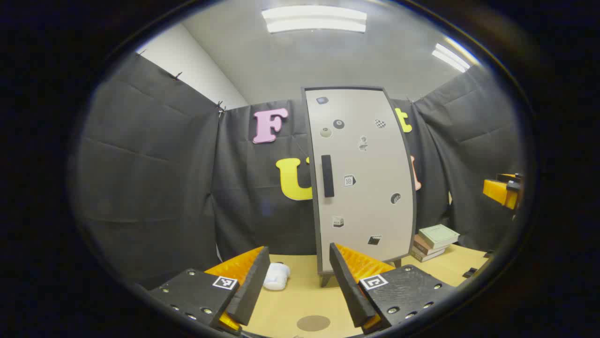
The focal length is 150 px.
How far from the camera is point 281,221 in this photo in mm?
984

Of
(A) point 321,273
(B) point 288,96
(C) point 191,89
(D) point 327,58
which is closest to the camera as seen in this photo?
(A) point 321,273

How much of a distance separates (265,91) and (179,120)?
86.46 inches

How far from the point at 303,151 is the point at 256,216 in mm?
638

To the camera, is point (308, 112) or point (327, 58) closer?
point (308, 112)

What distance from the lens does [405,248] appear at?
0.38 metres

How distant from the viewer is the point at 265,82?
88.19 inches

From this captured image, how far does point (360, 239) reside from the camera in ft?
1.41

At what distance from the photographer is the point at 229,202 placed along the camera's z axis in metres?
1.01

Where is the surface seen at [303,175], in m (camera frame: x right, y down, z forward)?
(0.029, 0.035, 1.028)

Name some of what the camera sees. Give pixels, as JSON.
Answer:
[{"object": "table", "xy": [300, 300]}]

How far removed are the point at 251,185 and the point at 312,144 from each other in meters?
0.69

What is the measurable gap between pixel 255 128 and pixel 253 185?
0.53m

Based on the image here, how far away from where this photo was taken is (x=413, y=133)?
3.526 feet

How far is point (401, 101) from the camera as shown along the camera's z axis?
1.18 m

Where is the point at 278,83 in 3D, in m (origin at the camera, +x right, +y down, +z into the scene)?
(-0.383, -1.786, 2.277)

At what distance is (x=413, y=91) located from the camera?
6.132 ft

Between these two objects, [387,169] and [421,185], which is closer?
[387,169]
